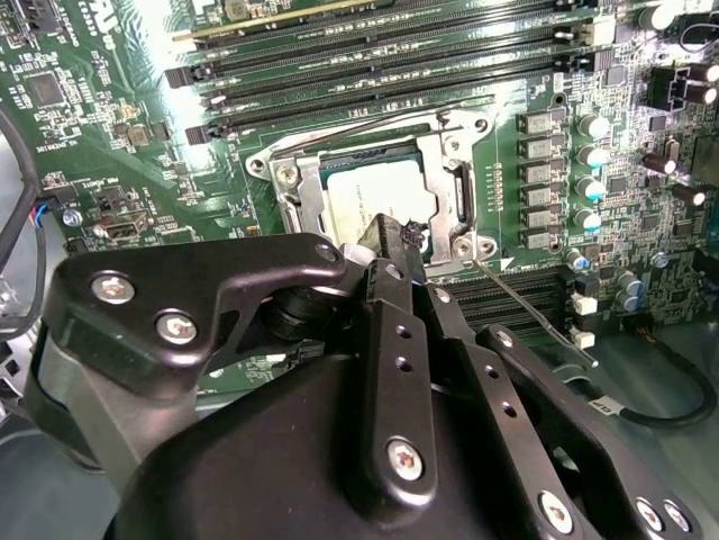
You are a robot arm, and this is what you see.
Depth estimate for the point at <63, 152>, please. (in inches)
7.3 in.
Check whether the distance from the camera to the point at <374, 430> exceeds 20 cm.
No.
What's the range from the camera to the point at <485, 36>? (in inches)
6.5 in.
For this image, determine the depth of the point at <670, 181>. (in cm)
19.4 cm.
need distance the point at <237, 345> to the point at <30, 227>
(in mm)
175 mm.
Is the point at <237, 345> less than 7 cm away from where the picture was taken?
No.
